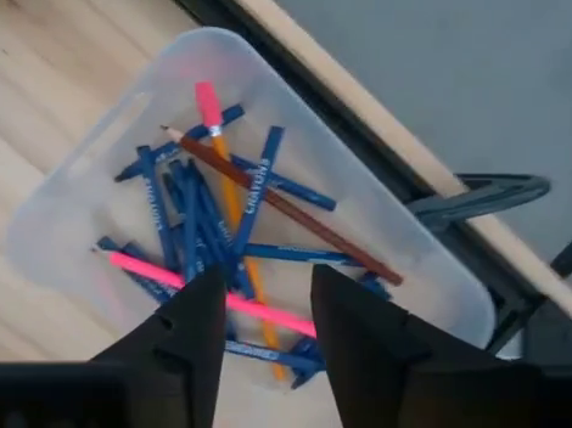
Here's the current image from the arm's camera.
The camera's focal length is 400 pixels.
### If a right-to-left scan line sweeps across the photo, does it pass the gripper after or before the slim blue pen at <145, 153>? Return JSON.
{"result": "before"}

### If the pink stick at <132, 264> were slid sideways to the farther side edge of the photo, which edge would it reach, left or right? Return JSON.
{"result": "right"}

### If you crop this photo a little at a time from the bottom edge, which of the pink stick at <132, 264> or the brown pencil at <198, 150> gets cut off first? Return JSON.
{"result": "the pink stick"}

